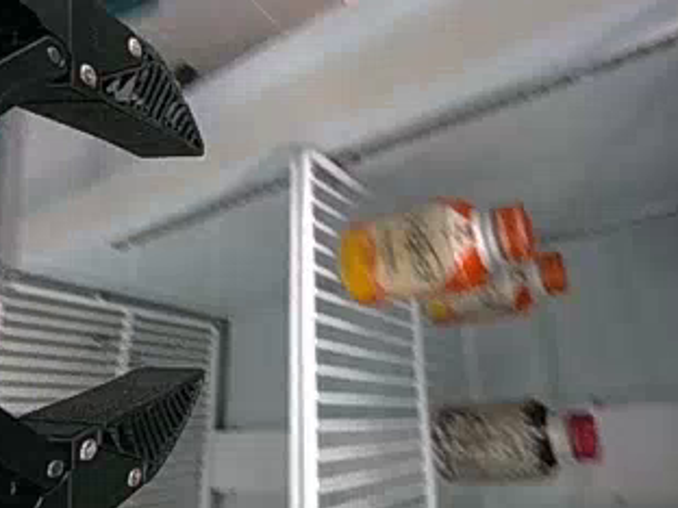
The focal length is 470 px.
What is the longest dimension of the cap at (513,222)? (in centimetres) 3.4 centimetres
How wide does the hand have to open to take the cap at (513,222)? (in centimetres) 2.2 centimetres
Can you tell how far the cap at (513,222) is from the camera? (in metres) 0.294 metres
